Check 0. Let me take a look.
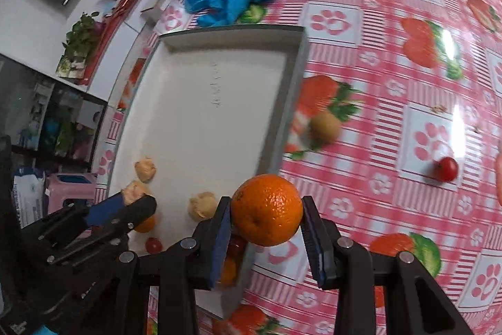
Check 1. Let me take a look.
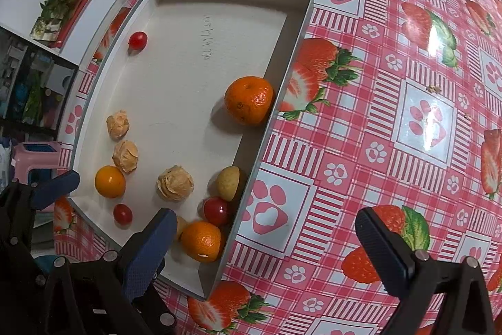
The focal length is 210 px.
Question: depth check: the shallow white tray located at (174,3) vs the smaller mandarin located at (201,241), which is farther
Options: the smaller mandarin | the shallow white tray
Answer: the shallow white tray

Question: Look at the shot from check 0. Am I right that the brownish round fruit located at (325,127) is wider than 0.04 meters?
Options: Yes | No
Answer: No

